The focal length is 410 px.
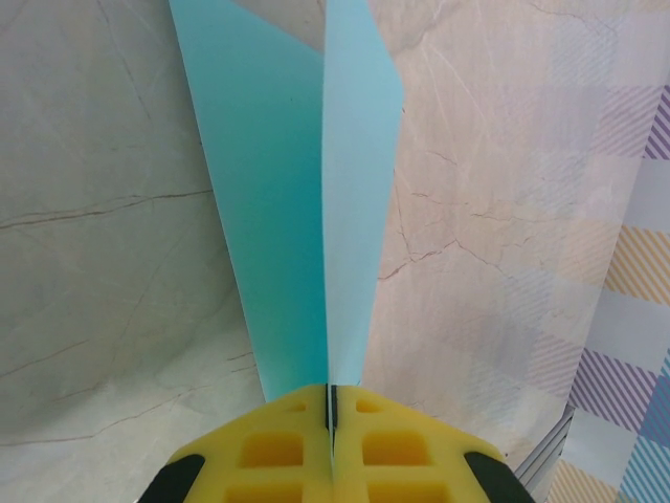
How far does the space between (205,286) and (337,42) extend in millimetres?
74

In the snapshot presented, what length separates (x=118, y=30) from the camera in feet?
0.247

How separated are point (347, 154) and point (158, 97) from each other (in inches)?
2.27

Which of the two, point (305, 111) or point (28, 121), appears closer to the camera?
point (28, 121)

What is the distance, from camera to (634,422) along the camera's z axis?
1.768ft

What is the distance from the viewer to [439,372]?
0.218 metres

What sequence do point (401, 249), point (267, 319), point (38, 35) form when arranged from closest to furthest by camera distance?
point (38, 35) → point (267, 319) → point (401, 249)

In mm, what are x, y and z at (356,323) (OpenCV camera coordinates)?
(10, 26, 151)

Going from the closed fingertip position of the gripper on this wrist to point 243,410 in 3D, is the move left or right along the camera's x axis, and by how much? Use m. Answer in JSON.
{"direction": "left", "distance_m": 0.027}

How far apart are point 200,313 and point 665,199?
613 millimetres

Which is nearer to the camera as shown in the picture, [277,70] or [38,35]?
[38,35]

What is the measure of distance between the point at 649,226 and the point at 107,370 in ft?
2.069

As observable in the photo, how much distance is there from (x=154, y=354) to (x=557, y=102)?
0.251m

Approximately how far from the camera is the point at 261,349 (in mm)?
120

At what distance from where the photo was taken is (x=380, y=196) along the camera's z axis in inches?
5.61

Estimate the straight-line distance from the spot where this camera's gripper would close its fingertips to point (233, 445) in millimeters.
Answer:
32

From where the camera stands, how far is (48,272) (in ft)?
0.254

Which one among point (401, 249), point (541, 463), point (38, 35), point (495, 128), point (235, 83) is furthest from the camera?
point (541, 463)

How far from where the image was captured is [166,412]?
10.5 centimetres

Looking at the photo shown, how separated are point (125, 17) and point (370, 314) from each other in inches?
4.69

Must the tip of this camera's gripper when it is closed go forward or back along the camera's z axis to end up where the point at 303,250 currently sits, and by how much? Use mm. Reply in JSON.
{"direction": "forward", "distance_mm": 28}

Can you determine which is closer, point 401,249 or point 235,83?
point 235,83

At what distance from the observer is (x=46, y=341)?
0.080 meters

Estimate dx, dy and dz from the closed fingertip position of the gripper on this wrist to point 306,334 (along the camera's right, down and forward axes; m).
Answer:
(-0.008, -0.009, 0.038)

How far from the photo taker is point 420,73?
0.141 metres

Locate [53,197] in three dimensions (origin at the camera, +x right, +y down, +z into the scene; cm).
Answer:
(-5.1, -1.0, 7.5)

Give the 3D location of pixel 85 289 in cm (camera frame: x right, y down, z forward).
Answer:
(-5.0, 0.8, 8.3)
